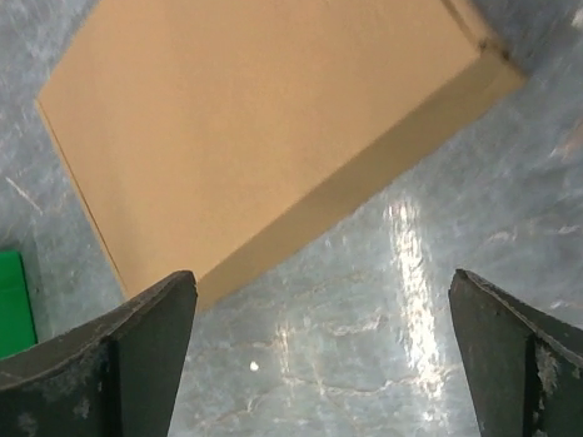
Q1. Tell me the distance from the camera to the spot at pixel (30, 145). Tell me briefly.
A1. Approximately 484 mm.

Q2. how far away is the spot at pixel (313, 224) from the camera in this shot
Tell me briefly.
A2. Estimated at 284 mm.

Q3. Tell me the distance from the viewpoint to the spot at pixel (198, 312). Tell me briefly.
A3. The camera is 350 mm from the spot at pixel (198, 312).

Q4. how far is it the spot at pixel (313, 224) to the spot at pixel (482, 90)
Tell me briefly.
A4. Roughly 117 mm.

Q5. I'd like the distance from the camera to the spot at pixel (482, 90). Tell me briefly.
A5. It's roughly 218 mm from the lens.

